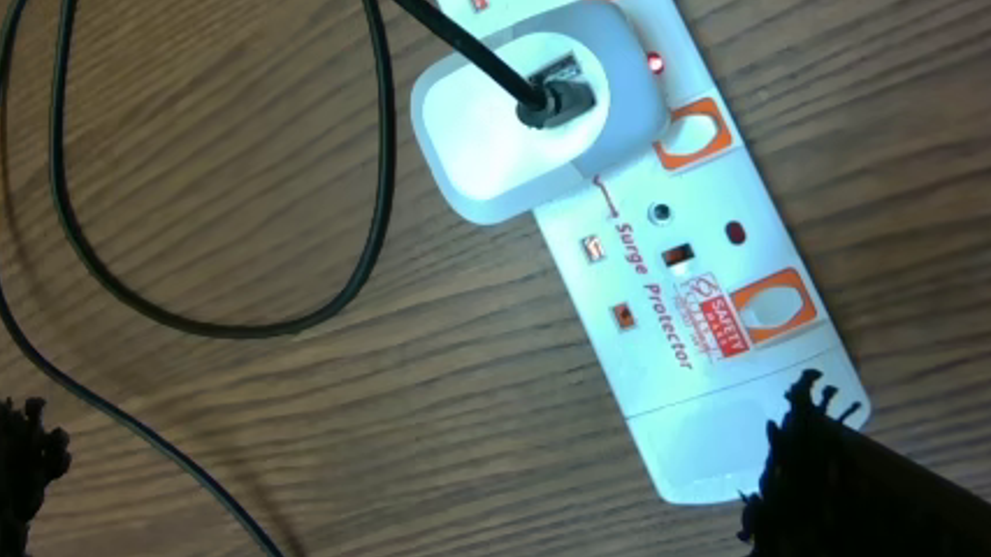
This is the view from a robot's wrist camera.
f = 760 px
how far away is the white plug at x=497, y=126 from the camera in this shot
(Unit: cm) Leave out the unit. 20.8
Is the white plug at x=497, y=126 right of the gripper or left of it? right
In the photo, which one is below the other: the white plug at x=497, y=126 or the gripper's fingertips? the gripper's fingertips
